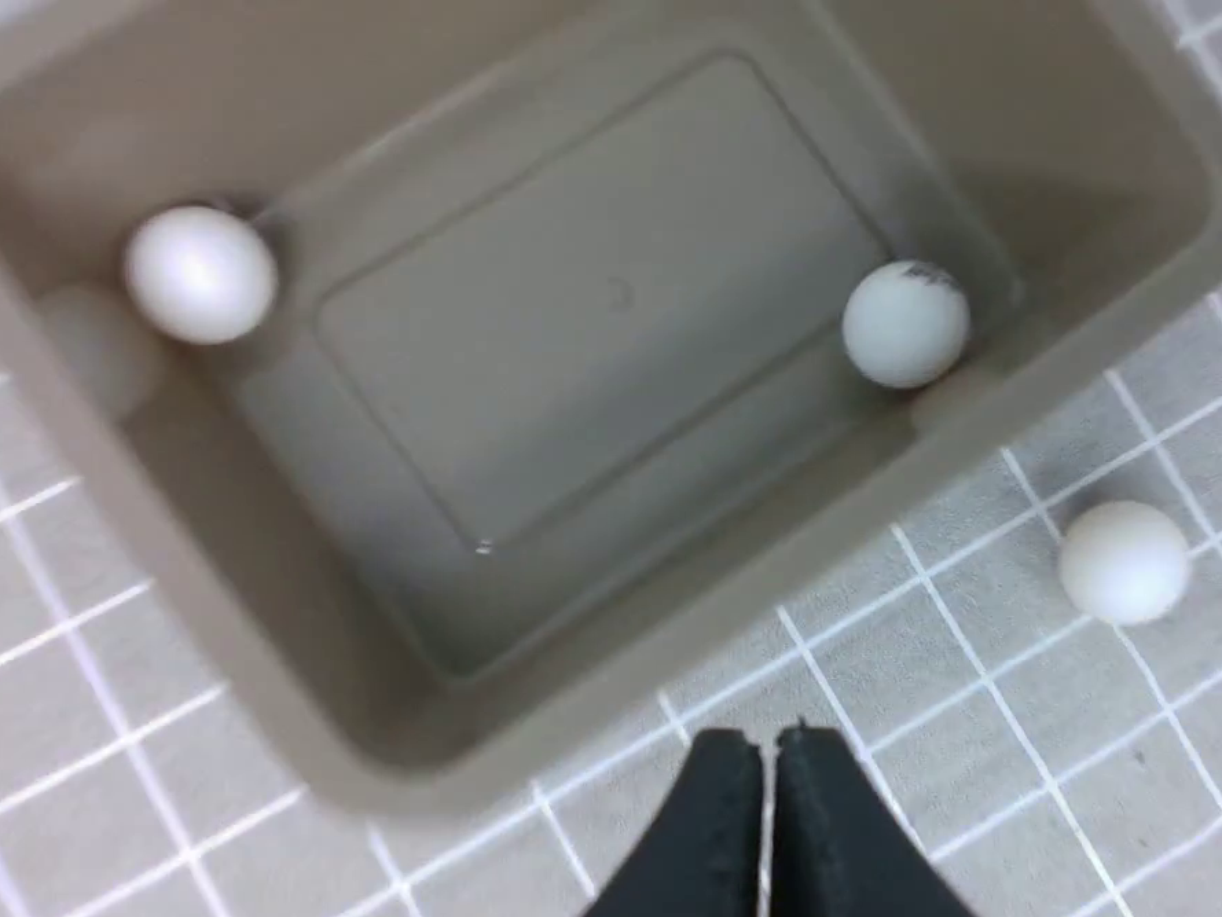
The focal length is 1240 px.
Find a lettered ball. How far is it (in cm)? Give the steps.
Pixel: (906, 322)
Edge pixels: (841, 325), (971, 325)
Size in the image = 971 - 841 = 130 px
Real size ~ 4.3 cm
Depth = focal length * real size / size in the image = 1240 * 4.3 / 130 = 41.0 cm
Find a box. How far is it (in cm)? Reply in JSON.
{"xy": [139, 495], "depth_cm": 29.5}
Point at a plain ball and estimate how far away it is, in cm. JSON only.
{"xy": [200, 274], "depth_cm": 36.0}
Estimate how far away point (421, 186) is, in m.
0.41
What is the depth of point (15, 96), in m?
0.31
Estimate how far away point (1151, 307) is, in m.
0.34
